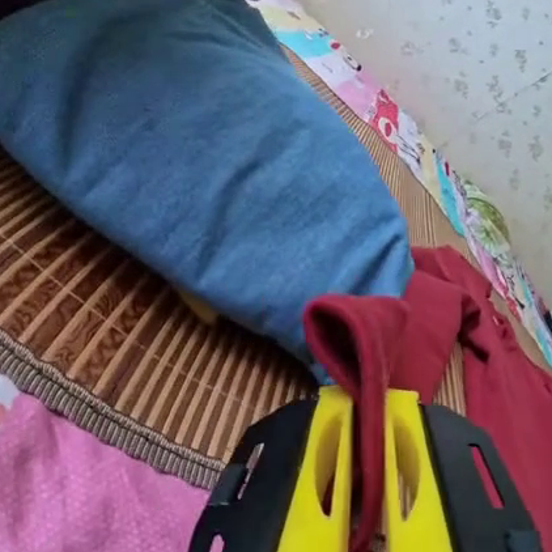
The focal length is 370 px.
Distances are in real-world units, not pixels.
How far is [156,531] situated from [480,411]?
1.286 feet

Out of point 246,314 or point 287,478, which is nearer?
point 287,478

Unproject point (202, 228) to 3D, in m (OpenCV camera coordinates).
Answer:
(-0.038, -0.025, 0.193)

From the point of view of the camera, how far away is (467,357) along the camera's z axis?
438mm

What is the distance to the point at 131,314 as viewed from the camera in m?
0.203

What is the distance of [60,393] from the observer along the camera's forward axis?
15.2 cm

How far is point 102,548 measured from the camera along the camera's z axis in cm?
11.9

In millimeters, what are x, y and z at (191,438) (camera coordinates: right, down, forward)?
(-45, 77, 172)

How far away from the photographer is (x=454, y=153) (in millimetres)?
1566

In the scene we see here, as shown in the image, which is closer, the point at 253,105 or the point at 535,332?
the point at 253,105

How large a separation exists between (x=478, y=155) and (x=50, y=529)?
1854 mm

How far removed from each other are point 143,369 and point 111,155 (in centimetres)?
11.1

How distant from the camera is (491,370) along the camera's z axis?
1.434 ft

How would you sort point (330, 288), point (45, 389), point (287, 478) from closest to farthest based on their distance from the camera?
point (287, 478), point (45, 389), point (330, 288)

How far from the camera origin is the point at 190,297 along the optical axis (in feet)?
0.680

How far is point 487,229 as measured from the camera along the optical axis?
4.262ft

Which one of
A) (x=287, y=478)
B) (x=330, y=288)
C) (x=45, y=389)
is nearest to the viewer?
(x=287, y=478)

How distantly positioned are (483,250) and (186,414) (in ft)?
4.326

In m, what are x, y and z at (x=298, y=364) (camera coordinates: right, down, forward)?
(0.015, 0.058, 0.244)

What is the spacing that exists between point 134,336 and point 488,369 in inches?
17.71

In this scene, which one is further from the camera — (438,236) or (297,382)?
(438,236)

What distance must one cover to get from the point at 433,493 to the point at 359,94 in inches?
47.67

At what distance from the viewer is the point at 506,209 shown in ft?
5.234
